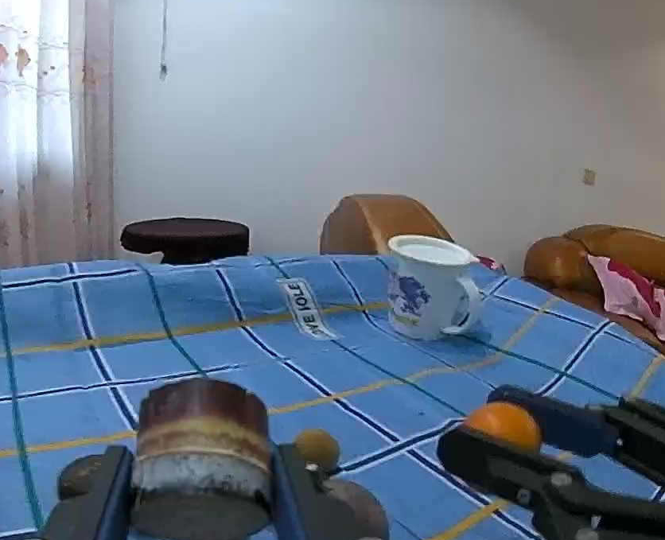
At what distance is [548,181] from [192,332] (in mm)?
2836

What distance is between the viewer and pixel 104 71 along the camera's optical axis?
2171 mm

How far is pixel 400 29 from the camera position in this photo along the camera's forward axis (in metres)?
2.499

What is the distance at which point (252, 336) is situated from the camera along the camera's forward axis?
1.560 ft

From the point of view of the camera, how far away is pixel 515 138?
2.710 m

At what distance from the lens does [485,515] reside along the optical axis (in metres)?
0.248

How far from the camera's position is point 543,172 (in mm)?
2770

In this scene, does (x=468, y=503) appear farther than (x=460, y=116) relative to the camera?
No

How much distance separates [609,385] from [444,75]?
8.247 ft

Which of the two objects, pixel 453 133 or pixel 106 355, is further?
pixel 453 133

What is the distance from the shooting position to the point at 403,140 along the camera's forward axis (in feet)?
8.638

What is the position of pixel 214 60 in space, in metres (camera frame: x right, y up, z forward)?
(-0.574, 1.155, 2.431)

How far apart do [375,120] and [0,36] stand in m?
1.882

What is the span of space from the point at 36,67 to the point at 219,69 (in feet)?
3.398

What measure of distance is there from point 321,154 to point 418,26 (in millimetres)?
963

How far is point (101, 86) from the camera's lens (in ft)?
7.092

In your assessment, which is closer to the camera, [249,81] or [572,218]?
[249,81]

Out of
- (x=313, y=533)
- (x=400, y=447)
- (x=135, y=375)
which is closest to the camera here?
(x=313, y=533)

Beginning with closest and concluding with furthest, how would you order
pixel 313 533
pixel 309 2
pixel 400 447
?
pixel 313 533, pixel 400 447, pixel 309 2

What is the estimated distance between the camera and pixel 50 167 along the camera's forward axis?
1.841m

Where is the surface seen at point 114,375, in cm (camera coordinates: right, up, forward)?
(-17.4, -8.5, 35.7)

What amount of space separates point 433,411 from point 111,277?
330 millimetres

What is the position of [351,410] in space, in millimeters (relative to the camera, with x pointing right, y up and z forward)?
(17, -104, 355)
